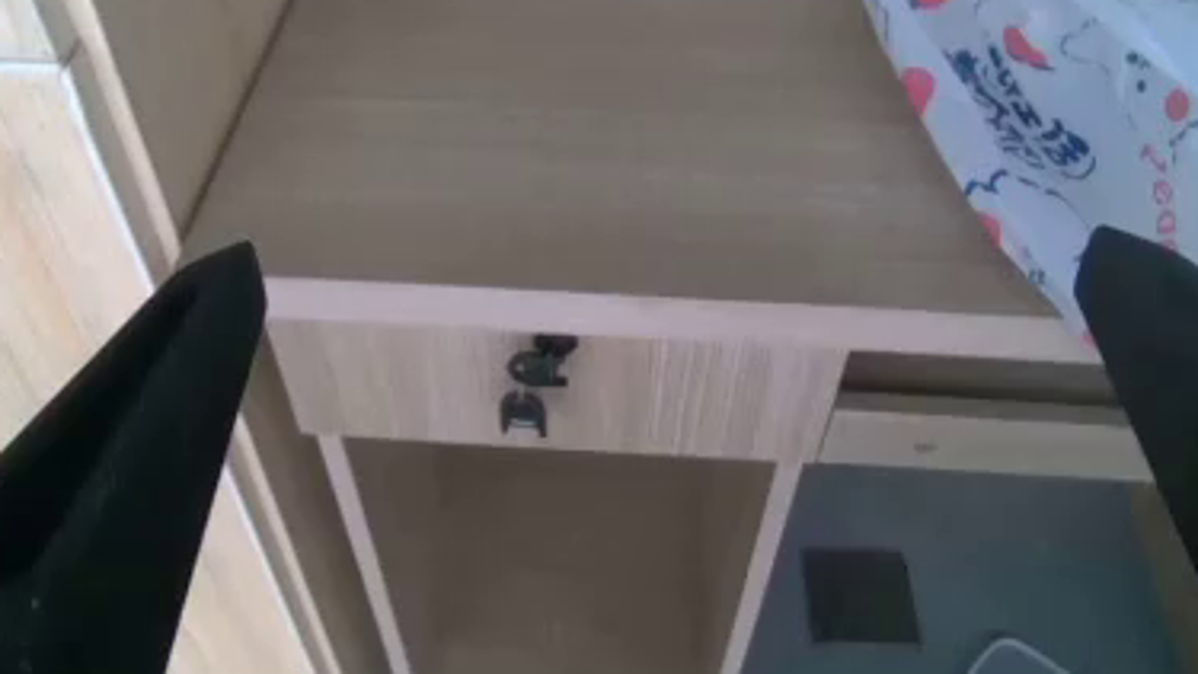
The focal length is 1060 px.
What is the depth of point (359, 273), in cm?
49.6
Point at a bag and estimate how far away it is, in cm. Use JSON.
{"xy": [1161, 87], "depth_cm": 41.0}
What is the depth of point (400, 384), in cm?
56.6
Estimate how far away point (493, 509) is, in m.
1.087
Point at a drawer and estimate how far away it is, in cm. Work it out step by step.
Pixel: (394, 381)
Opposite edges: (286, 377), (828, 405)
Span in the image = √((828 − 286)² + (405 − 377)²) = 543 px
Actual span ≈ 29.2 cm
Distance = focal length × actual span / span in the image = 1060 × 29.2 / 543 = 57.0 cm
